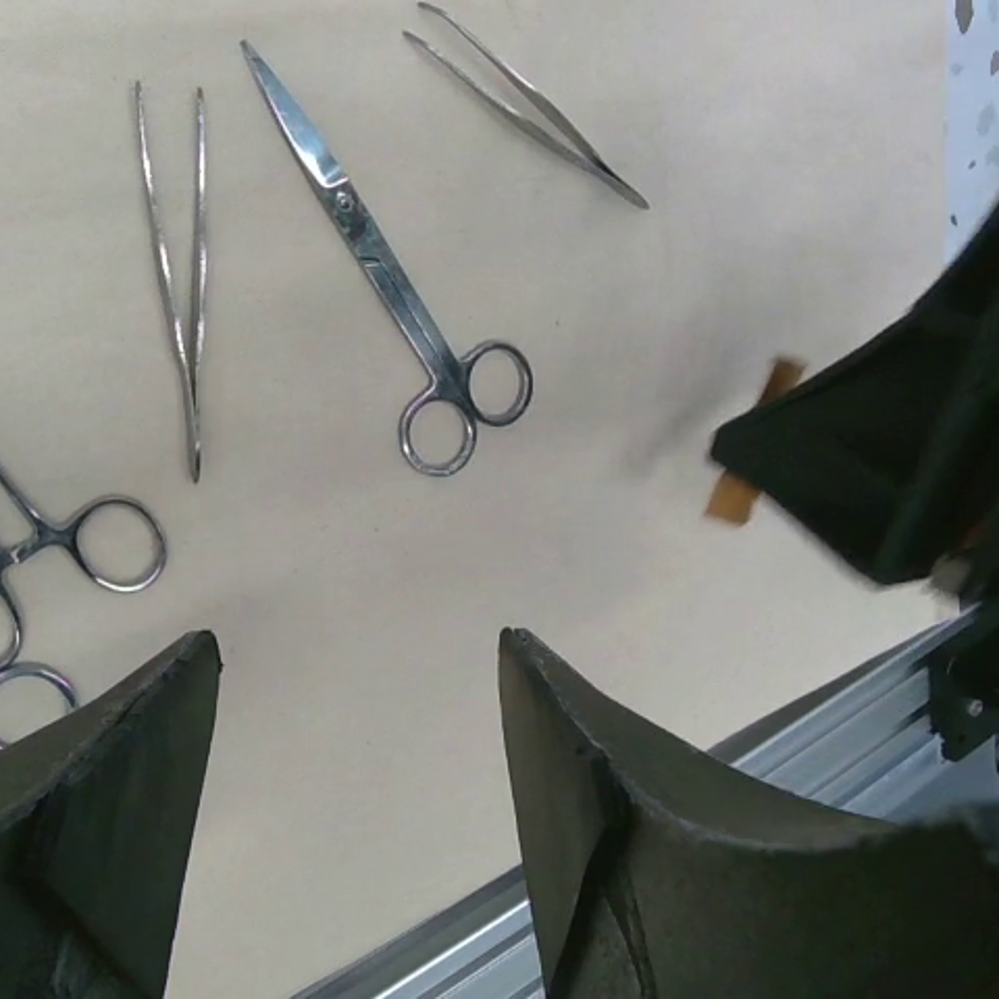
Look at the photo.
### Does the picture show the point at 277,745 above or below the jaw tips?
below

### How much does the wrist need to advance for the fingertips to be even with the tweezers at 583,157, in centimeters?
18.1

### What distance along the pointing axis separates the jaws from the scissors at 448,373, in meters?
0.124

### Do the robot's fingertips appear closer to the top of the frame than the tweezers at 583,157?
no

